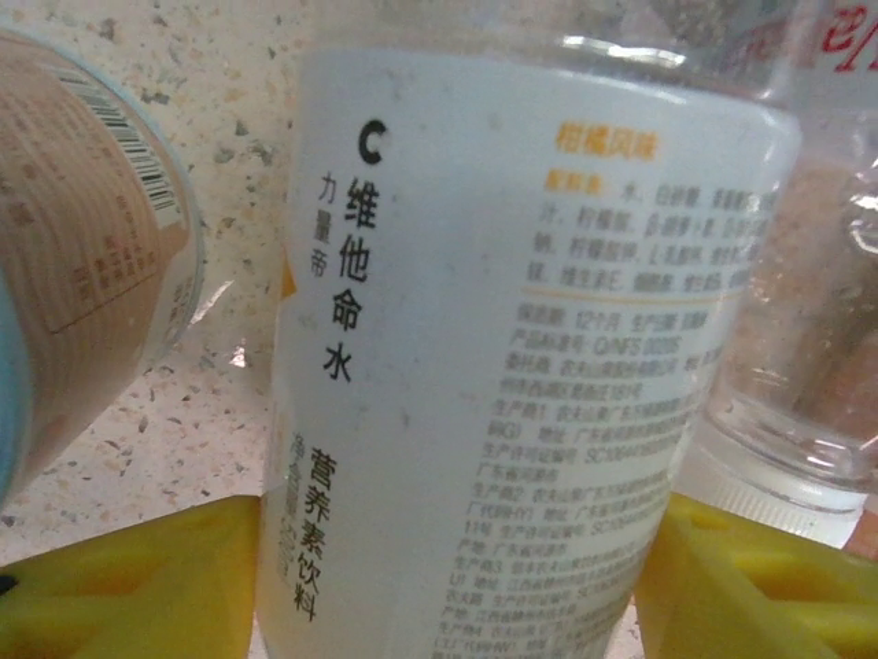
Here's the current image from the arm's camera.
Input: If the hand sits mid-frame, which side of it, right or left, has more room to spare because of the copper-brown bottle located at (82, 262)?
Output: right
Input: From the viewpoint of someone looking out from the camera, is the copper-brown bottle located at (82, 262) on their right or left?
Output: left
